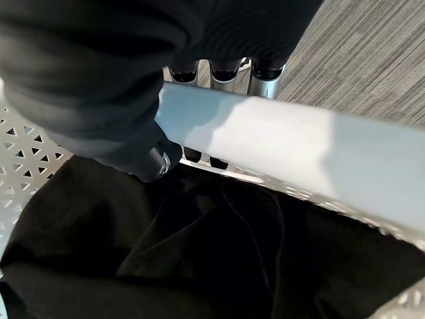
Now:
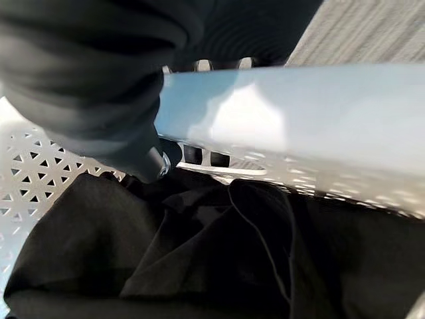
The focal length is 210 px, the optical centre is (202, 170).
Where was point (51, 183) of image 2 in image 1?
[45, 158]
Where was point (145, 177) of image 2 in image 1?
on the gripper
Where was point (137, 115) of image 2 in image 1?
on the gripper
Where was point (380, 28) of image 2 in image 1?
hidden
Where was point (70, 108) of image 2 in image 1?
on the gripper
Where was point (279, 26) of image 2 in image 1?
on the gripper
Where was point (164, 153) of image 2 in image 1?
on the gripper
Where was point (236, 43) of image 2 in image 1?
on the gripper
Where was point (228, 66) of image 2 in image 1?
on the gripper
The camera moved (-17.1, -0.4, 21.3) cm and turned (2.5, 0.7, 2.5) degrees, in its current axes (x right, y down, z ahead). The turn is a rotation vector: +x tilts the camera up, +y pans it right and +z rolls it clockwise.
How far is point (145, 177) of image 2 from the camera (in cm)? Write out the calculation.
Match in image 1: it moves with the camera, so can't triangulate
Depth ~ 9.5 cm
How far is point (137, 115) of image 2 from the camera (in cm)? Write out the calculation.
Match in image 1: it moves with the camera, so can't triangulate
Depth ~ 6.1 cm
